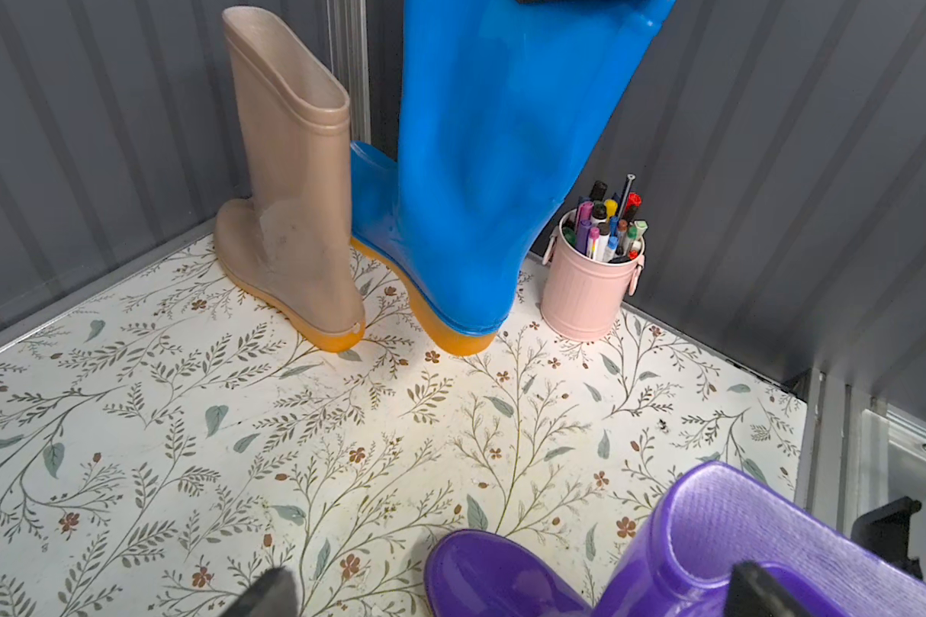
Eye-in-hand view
[INFO] TCP lateral offset to the boot seen at (281, 233): left by 20.4 cm
[INFO] the boot seen at (281, 233) axial distance ahead of gripper: 37.7 cm
